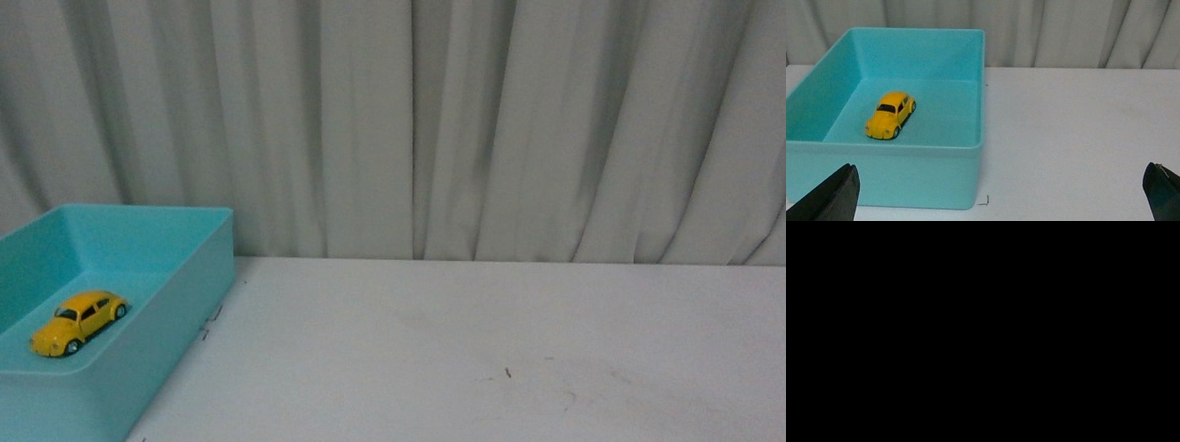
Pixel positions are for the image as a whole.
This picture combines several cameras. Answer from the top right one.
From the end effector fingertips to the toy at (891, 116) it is 16.4 inches.
